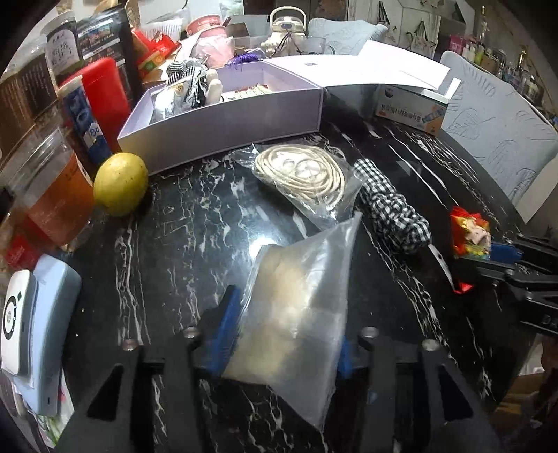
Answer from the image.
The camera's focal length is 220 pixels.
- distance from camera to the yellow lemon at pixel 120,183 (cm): 13.7
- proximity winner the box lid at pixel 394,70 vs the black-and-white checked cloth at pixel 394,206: black-and-white checked cloth
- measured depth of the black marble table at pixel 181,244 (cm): 15.1
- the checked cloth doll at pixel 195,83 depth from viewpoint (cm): 22.9
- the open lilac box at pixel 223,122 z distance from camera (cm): 18.6
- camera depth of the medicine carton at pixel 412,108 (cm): 24.0
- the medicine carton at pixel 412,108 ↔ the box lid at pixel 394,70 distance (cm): 10.1
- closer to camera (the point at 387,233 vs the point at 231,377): point at 231,377
